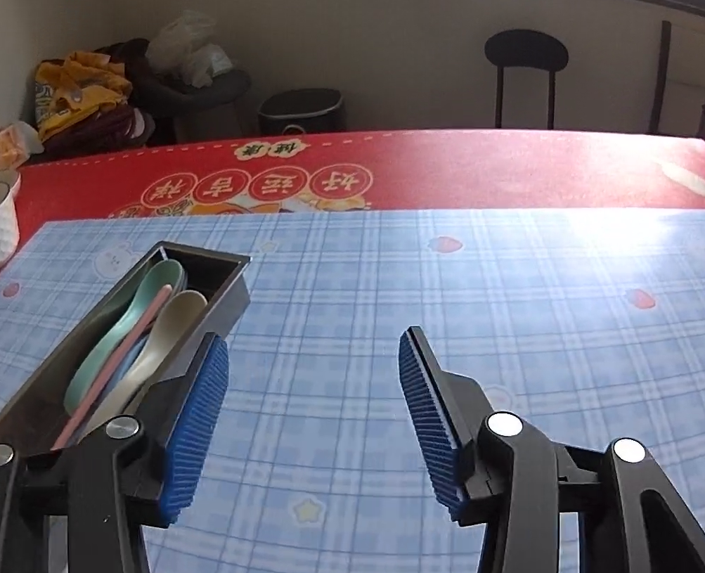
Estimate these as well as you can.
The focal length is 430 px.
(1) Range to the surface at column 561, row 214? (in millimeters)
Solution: 400 mm
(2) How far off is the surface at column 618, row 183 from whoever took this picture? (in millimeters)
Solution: 437 mm
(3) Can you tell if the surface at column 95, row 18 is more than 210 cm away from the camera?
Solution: nope
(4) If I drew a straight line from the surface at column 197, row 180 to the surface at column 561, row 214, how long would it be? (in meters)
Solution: 0.428 m
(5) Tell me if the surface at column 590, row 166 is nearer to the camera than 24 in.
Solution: yep
